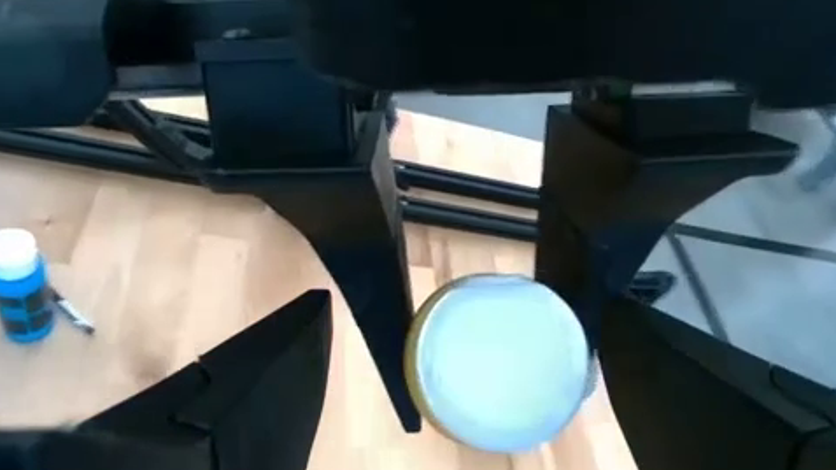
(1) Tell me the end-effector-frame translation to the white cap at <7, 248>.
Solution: Left by 269 millimetres, down by 87 millimetres, forward by 231 millimetres
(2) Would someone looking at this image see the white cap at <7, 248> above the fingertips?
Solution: Yes
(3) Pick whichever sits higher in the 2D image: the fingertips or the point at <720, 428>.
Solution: The fingertips
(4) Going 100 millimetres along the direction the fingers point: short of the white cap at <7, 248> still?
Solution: Yes
